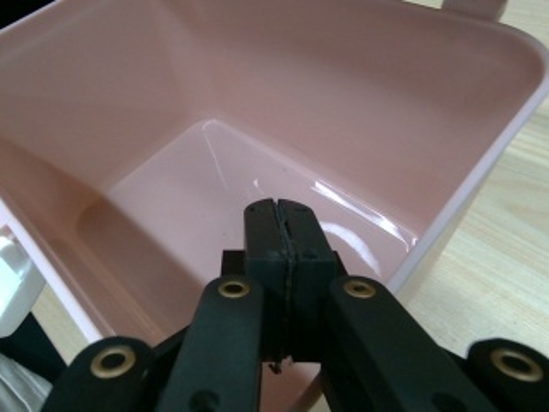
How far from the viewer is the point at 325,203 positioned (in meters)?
0.250

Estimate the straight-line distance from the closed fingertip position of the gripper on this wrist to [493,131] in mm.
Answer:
95

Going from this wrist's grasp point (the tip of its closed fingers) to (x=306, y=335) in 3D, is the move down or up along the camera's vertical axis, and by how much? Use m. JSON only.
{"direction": "down", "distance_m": 0.020}

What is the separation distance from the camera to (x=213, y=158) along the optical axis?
0.926 feet

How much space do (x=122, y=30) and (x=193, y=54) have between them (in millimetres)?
51

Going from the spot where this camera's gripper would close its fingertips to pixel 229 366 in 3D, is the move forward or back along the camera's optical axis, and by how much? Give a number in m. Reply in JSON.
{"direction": "back", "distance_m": 0.064}

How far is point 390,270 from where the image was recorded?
0.217 m

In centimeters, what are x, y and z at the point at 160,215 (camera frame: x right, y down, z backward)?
(-8.0, 0.7, -25.5)

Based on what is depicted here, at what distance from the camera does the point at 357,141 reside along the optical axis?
0.214m

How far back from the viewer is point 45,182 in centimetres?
22.5

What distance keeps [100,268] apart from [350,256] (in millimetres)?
158

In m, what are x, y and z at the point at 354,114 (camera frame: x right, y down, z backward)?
(0.042, -0.048, -0.200)

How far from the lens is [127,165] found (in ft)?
0.892

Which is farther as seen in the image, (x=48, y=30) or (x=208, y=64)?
(x=208, y=64)

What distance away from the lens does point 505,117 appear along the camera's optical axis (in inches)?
5.46

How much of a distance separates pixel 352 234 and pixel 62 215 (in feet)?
0.636

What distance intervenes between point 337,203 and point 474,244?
0.270 feet

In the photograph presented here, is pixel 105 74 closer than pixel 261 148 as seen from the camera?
Yes

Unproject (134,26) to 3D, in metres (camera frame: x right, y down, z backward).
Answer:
(-0.086, -0.111, -0.223)

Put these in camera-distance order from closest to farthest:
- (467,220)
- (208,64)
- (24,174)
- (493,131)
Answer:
(493,131) < (24,174) < (467,220) < (208,64)

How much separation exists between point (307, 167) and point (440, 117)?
4.46 inches

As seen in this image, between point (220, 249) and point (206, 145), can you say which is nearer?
point (220, 249)

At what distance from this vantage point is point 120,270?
233 millimetres

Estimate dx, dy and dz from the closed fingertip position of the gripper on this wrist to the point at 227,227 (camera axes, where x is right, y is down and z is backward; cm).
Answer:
(-3.1, 0.8, -13.3)

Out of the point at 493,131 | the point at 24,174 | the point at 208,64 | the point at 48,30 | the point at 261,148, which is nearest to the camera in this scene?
the point at 493,131

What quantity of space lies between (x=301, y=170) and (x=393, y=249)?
0.277ft

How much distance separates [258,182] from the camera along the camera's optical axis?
26.6 centimetres
